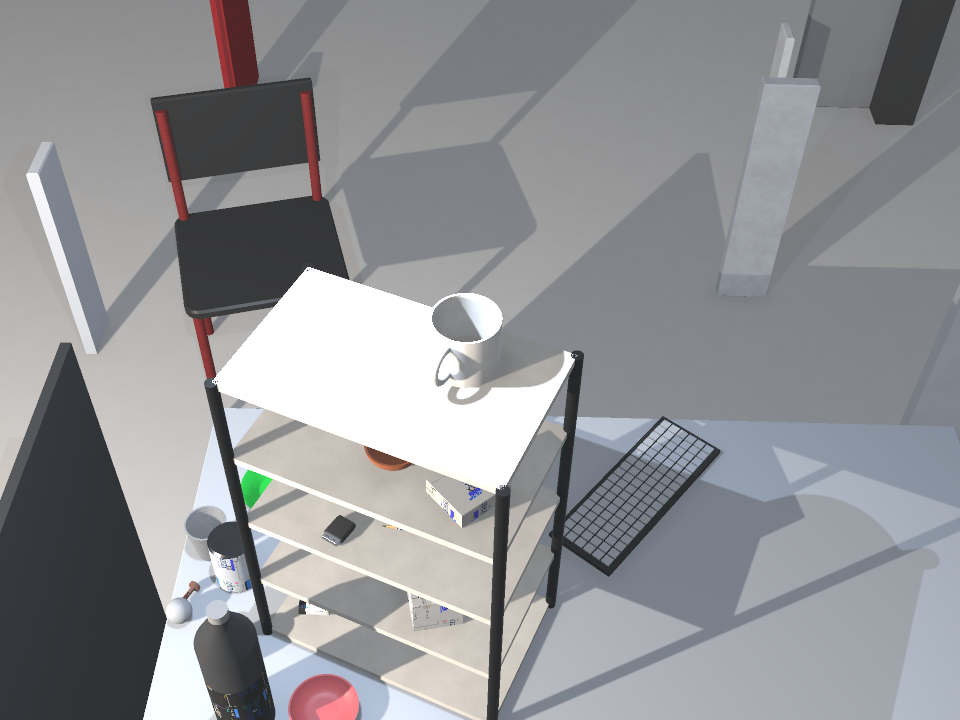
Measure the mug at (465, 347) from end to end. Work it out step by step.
Physical size ≈ 12.1 cm
Edge pixels: (465, 293), (465, 387)
Size in pixels = 387 - 293 = 94 px
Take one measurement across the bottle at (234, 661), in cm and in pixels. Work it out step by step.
Physical size ≈ 8.3 cm
Edge pixels: (201, 670), (261, 655)
Size in pixels = √((261 - 201)² + (670 - 655)²) = 62 px
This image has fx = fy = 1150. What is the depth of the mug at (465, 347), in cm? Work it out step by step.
Distance from the camera = focal length · physical size / size in pixels = 1150 · 12.1 / 94 = 148.0 cm
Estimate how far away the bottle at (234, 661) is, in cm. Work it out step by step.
Distance from the camera = focal length · physical size / size in pixels = 1150 · 8.3 / 62 = 154.0 cm
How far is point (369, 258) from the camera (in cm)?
385.0
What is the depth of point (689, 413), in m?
3.397
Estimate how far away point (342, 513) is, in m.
1.685
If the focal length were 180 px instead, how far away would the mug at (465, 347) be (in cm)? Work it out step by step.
Distance from the camera = focal length · physical size / size in pixels = 180 · 12.1 / 94 = 23.2 cm
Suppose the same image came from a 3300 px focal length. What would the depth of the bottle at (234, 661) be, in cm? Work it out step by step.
Distance from the camera = focal length · physical size / size in pixels = 3300 · 8.3 / 62 = 441.8 cm
